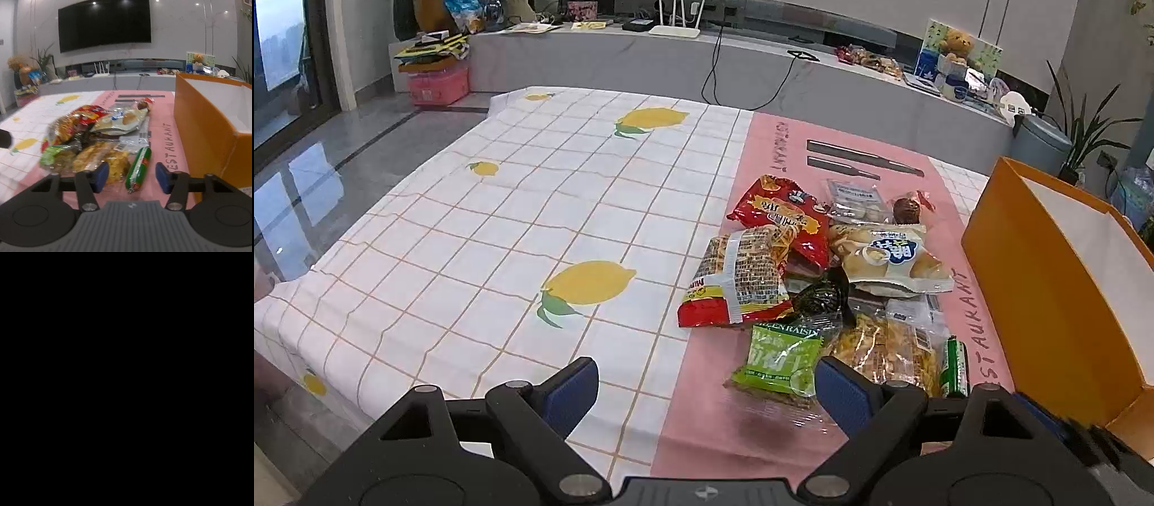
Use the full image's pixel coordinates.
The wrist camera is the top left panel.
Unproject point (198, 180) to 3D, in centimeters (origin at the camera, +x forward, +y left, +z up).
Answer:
(8.4, -4.9, -3.6)

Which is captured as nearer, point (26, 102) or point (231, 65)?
point (231, 65)

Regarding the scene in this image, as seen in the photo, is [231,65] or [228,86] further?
[231,65]

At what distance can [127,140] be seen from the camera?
269 mm

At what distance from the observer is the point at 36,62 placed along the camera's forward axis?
1.822 m

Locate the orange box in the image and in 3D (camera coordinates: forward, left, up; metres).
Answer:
[208,124], at (0.140, -0.089, 0.002)

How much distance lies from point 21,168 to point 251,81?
2.157 m

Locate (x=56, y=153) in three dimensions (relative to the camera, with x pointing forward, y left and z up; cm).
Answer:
(19.3, 10.2, -4.0)

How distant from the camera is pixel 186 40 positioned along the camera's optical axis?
4.598ft

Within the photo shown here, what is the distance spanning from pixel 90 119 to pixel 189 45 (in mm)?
1677

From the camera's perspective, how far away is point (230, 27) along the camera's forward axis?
1.156 meters

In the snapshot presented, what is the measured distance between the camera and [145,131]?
0.958 feet

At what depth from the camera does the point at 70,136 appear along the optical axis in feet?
0.874

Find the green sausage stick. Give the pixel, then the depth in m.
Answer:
(139, 167), 0.188 m

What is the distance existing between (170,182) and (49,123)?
0.385 meters

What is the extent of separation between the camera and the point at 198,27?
128.2 centimetres

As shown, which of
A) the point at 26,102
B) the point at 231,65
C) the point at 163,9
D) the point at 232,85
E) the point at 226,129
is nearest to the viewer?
the point at 226,129

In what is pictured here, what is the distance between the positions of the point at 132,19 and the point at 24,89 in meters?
1.668

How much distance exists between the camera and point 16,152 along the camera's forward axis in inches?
10.35
